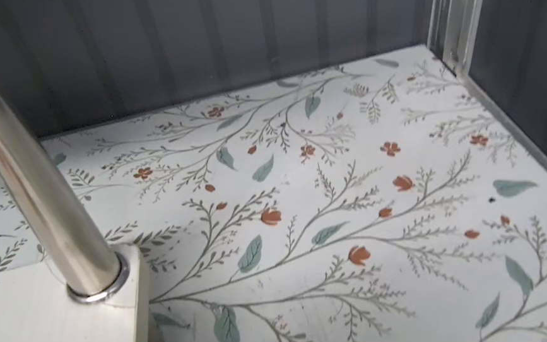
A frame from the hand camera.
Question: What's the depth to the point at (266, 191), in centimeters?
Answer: Somewhere near 34.3 cm.

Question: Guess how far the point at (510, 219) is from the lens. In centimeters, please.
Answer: I'd estimate 28.4 cm.

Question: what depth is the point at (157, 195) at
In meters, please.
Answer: The depth is 0.358 m.

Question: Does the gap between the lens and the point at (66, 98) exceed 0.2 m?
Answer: Yes.

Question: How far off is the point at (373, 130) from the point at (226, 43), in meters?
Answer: That's roughly 0.180 m.

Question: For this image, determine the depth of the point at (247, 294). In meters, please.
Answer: I'd estimate 0.278 m.

